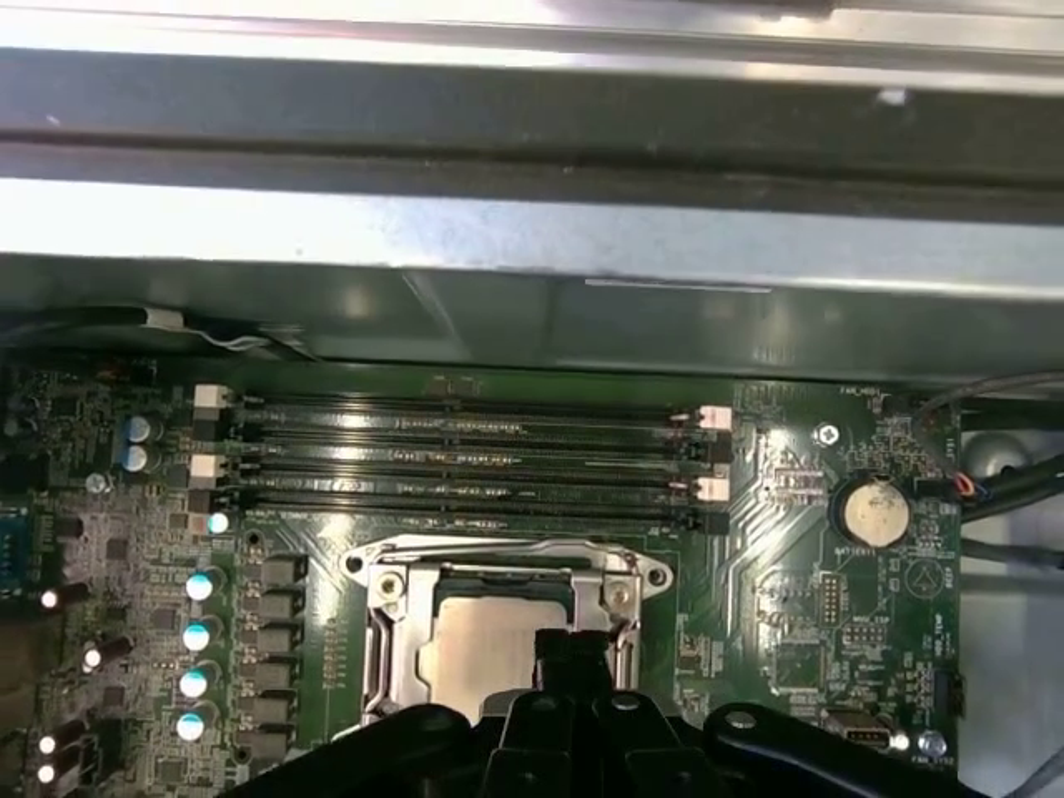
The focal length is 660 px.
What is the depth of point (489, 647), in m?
0.20
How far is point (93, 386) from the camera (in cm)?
20.7
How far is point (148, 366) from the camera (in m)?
0.21
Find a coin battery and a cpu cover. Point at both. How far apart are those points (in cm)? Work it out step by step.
Coin battery: at (870, 514), depth ≈ 20.0 cm
Cpu cover: at (501, 572), depth ≈ 20.1 cm
Difference across the image ≈ 11.4 cm
Depth difference = 20.1 − 20.0 = 0.1 cm
Total distance = √(difference across the image² + depth difference²) = √(11.4² + 0.1²) = 11.4 cm
